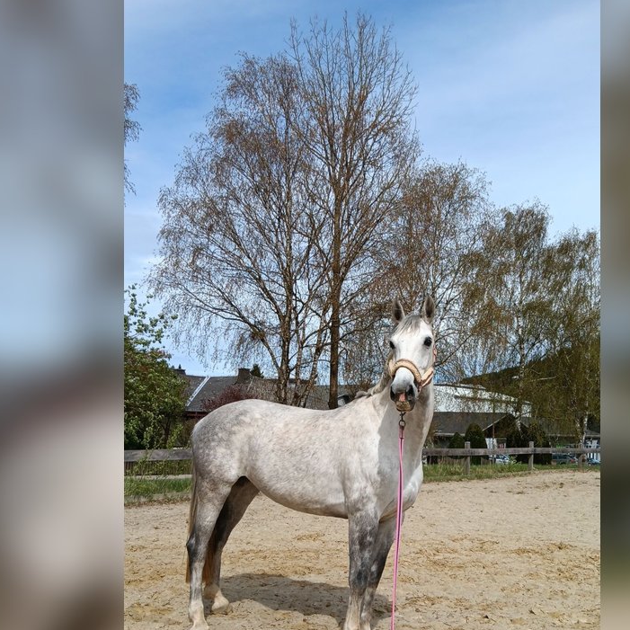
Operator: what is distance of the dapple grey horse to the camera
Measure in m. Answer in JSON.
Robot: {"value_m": 4.27}
